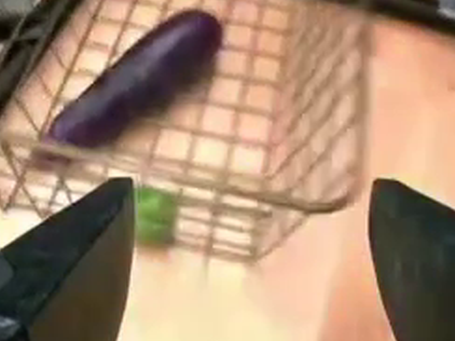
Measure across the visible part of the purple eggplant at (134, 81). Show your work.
Physical size: about 4.2 cm
Opposite edges: (118, 59), (155, 108)
Size in the image = sqrt((155 - 118)^2 + (108 - 59)^2) = 61 px
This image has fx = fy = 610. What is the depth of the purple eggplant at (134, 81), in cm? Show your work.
Depth = focal length * physical size / size in the image = 610 * 4.2 / 61 = 42.0 cm
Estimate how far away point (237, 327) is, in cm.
34.0
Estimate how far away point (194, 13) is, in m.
0.431
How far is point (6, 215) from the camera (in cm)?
37.0
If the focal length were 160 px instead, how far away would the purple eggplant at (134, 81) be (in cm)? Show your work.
Depth = focal length * physical size / size in the image = 160 * 4.2 / 61 = 11.0 cm
